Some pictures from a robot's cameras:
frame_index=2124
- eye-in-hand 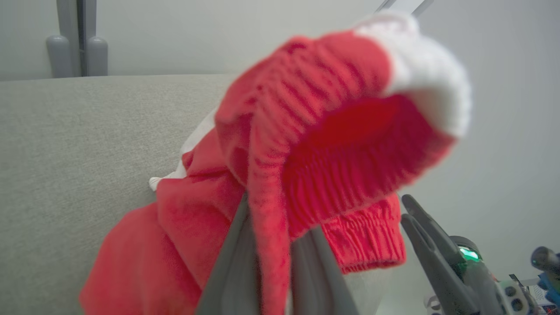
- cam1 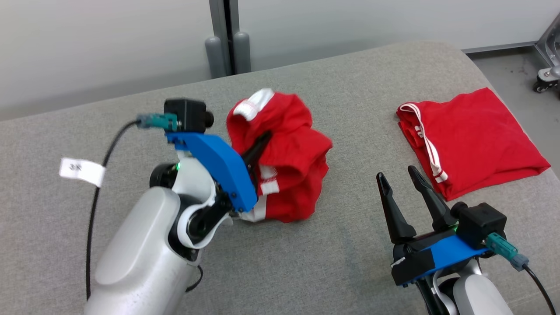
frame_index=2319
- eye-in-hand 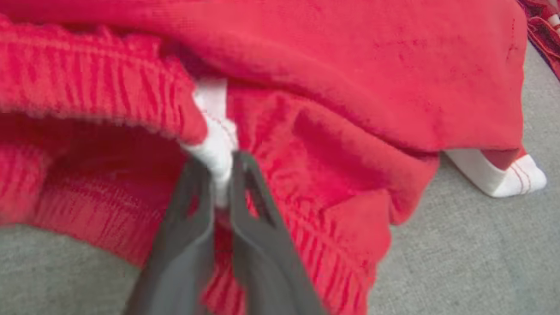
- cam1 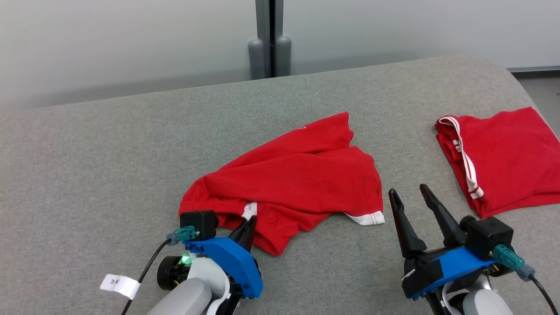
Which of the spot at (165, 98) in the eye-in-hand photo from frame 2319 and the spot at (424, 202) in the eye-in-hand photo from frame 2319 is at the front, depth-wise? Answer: The spot at (165, 98) in the eye-in-hand photo from frame 2319.
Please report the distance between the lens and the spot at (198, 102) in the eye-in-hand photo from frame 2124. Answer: Approximately 33.9 cm.
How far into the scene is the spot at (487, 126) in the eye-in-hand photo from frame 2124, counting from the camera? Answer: Approximately 70.8 cm.
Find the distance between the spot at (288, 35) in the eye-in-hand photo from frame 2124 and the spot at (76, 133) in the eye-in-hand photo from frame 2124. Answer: Approximately 72.7 cm.
